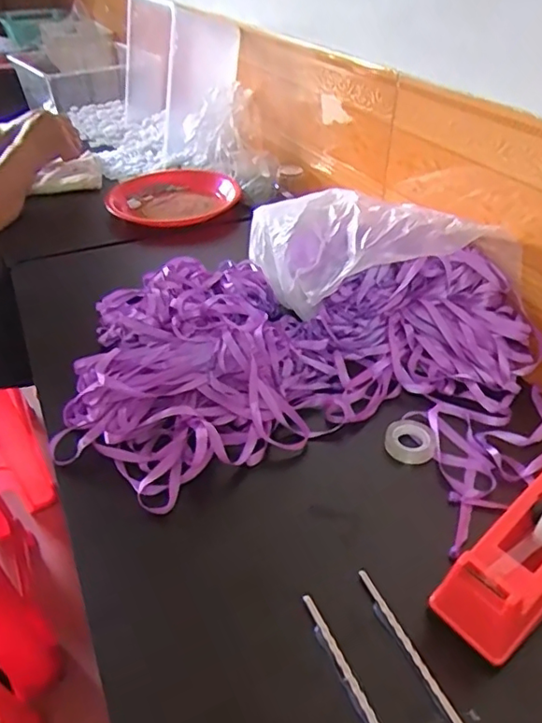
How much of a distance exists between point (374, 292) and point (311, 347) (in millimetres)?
102

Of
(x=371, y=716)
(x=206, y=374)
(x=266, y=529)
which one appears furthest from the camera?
(x=206, y=374)

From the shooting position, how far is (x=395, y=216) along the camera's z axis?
0.664 metres

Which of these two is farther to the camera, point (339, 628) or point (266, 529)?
point (266, 529)

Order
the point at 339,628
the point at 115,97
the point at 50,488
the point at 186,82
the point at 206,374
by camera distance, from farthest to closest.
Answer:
the point at 115,97
the point at 50,488
the point at 186,82
the point at 206,374
the point at 339,628

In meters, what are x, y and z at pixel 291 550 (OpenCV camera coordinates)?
(0.016, 0.153, 0.467)

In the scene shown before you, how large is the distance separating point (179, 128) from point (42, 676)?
1147 millimetres

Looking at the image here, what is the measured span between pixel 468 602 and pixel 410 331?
34.8 centimetres

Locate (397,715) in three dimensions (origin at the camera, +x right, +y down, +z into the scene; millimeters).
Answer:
(82, 229, 372)

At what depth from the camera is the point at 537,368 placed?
25.67 inches

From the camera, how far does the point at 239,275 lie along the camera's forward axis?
75.0cm

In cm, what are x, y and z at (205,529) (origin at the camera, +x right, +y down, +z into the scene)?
(-5.7, 14.5, 49.8)

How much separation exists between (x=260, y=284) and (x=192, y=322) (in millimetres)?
131

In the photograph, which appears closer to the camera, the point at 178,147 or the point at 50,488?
the point at 178,147

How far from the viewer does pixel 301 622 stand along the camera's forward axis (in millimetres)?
417

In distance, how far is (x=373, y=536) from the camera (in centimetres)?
48.5

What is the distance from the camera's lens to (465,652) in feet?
1.342

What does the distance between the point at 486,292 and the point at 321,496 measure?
316 millimetres

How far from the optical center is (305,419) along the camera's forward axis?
0.614 m

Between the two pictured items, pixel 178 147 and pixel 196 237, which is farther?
pixel 178 147

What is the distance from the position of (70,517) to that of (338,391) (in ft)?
0.976

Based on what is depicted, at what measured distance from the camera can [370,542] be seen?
48.0cm

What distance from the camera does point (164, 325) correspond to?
0.657 metres
